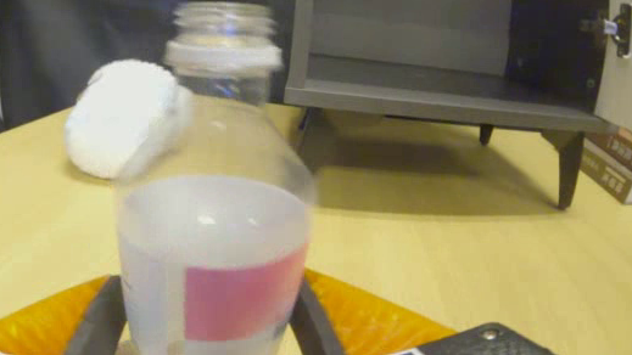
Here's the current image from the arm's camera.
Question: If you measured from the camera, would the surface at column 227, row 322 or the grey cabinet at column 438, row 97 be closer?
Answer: Between the grey cabinet at column 438, row 97 and the surface at column 227, row 322, the nearer to the camera turns out to be the surface at column 227, row 322.

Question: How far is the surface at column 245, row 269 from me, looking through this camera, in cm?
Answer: The z-distance from the camera to the surface at column 245, row 269 is 9.7 centimetres.

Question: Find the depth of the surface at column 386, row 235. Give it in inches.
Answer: The distance from the camera to the surface at column 386, row 235 is 15.6 inches.

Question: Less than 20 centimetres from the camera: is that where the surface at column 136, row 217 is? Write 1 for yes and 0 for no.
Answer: 1

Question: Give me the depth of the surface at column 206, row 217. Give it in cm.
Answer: The estimated depth of the surface at column 206, row 217 from the camera is 9.3 centimetres.

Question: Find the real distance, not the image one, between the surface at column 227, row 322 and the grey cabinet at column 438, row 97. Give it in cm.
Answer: Measured point to point, the surface at column 227, row 322 and the grey cabinet at column 438, row 97 are 34.1 centimetres apart.

